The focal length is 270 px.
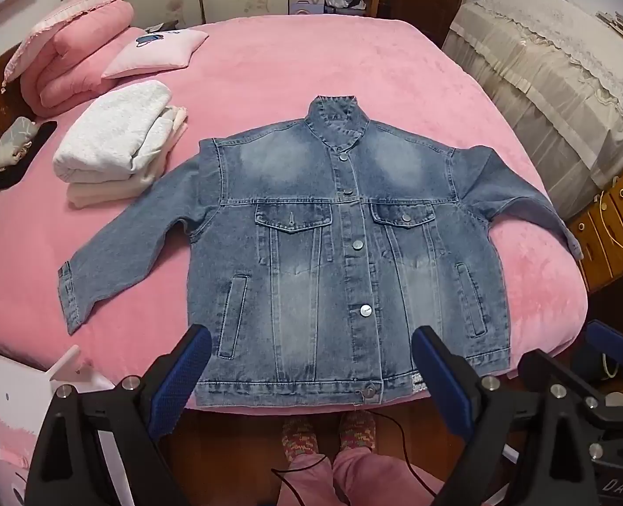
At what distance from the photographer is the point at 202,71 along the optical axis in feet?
2.772

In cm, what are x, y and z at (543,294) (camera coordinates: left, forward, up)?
(-52.8, 44.0, -9.3)

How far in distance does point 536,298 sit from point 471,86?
32.94 inches

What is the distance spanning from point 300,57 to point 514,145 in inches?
32.97

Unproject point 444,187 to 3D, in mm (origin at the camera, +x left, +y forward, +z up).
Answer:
(-298, 544, 148)

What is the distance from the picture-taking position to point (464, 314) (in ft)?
1.416

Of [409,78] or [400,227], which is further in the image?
[409,78]

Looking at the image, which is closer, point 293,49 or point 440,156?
point 440,156

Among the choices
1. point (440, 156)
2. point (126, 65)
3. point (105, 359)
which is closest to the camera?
point (105, 359)

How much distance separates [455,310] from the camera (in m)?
0.436

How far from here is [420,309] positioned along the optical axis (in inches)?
17.04

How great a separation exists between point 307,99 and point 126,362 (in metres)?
0.808

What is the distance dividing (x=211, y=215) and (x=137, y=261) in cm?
18.7

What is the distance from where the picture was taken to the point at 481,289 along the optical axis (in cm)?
44.3

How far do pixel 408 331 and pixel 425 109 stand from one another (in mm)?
661

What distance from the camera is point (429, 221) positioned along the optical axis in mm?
508

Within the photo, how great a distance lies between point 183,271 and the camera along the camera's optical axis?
48.9 cm

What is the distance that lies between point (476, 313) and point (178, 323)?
1.821 ft

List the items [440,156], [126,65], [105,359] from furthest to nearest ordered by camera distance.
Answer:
[126,65], [440,156], [105,359]

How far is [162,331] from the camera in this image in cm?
43.7

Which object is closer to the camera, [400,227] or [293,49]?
[400,227]

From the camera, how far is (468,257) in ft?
1.538

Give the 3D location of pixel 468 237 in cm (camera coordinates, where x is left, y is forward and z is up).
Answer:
(-32.2, 48.7, 3.3)
